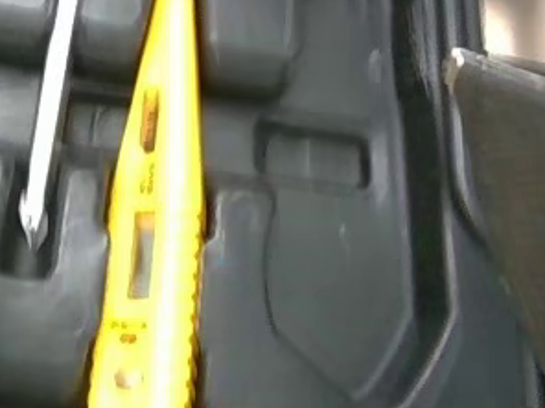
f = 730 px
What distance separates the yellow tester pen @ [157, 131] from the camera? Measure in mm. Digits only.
144
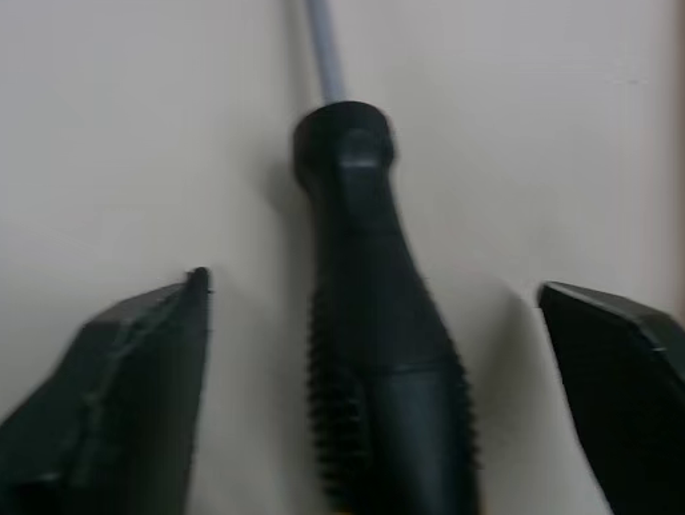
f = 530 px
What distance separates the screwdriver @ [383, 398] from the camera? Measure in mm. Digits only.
72
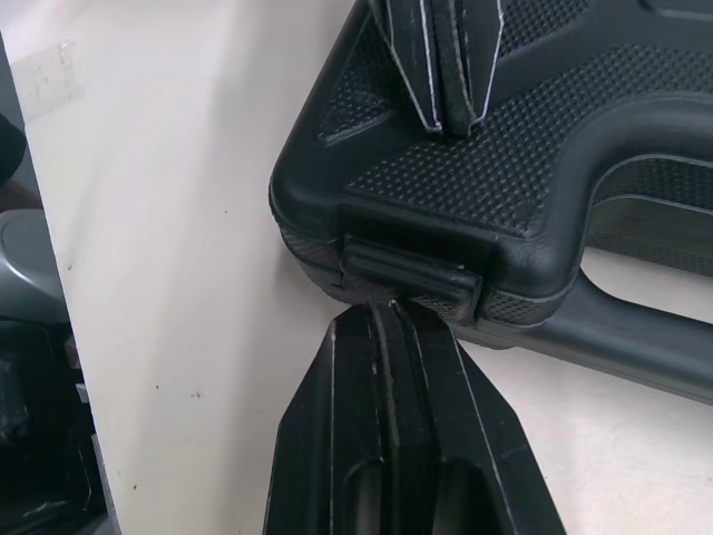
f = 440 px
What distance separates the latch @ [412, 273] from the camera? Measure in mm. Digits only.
84
